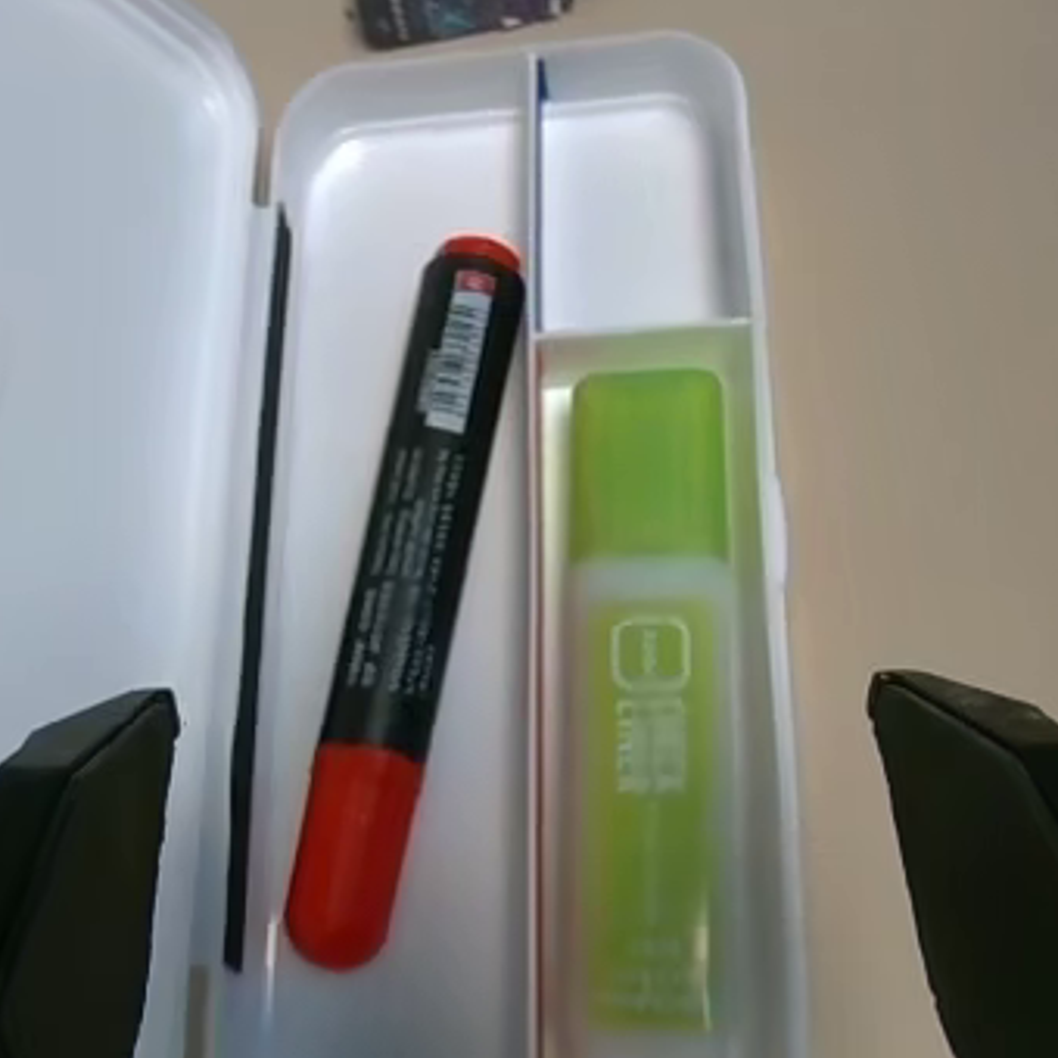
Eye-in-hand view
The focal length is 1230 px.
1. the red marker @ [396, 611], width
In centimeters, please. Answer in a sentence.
Width-wise, the red marker @ [396, 611] comes in at 1.7 cm.
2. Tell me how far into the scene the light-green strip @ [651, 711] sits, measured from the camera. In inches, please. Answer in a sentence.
In camera coordinates, the light-green strip @ [651, 711] has a depth of 7.3 in.
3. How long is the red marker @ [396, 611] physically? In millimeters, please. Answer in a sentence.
The longest visible dimension of the red marker @ [396, 611] is 125 mm.
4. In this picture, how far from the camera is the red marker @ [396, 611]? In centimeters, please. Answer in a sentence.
Along the camera's viewing axis, the red marker @ [396, 611] is 19.2 cm out.
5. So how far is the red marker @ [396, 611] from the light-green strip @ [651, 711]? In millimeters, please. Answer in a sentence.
The straight-line distance between the red marker @ [396, 611] and the light-green strip @ [651, 711] is 42 mm.
